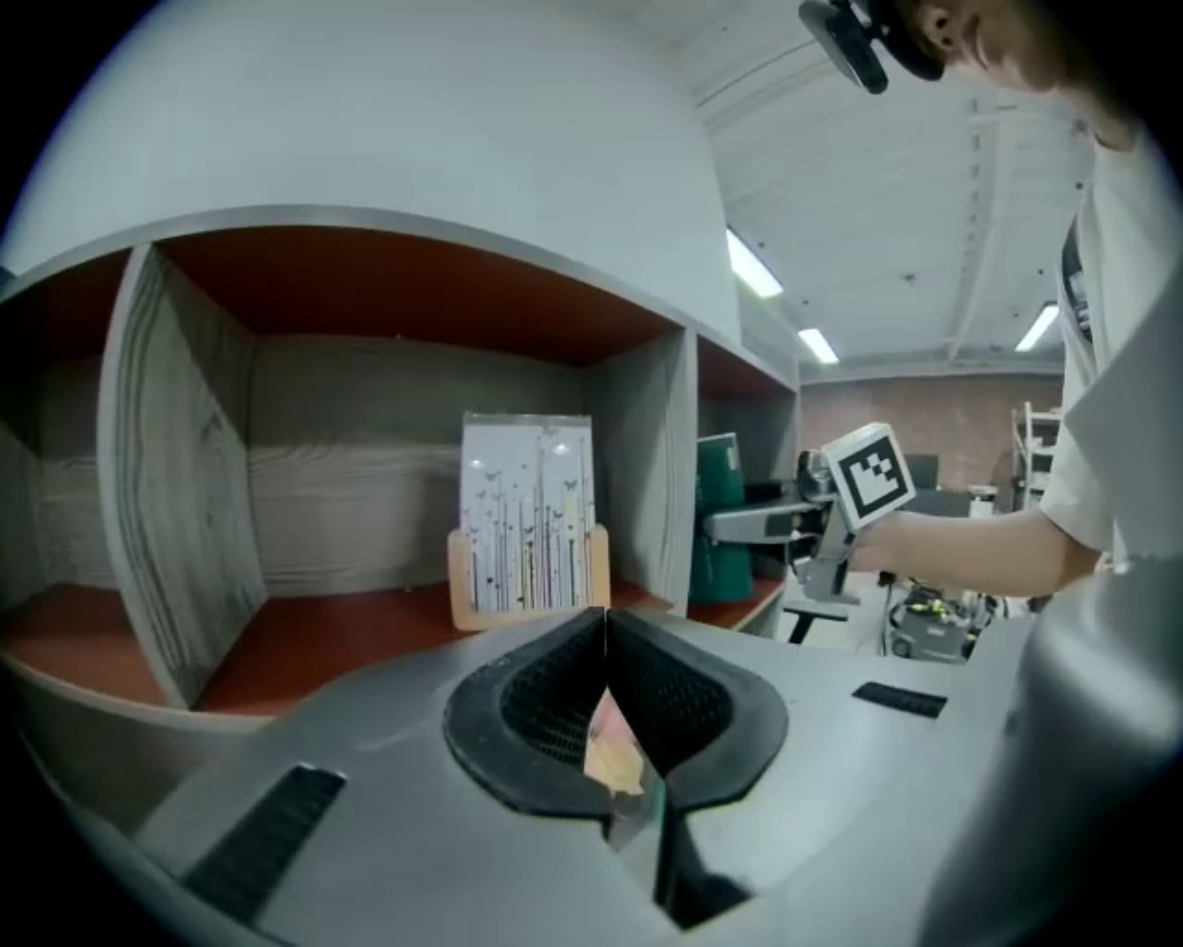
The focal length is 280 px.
1. real length of the printed card, in cm?
13.0
2. Which sits further from the lens, the printed card or the grey upright divider?
grey upright divider
3. Is the printed card's width under 4 cm?
no
4. Not the pixel distance, the real one: how far is the grey upright divider near [647, 474] from the printed card near [527, 535], in cm?
10.3
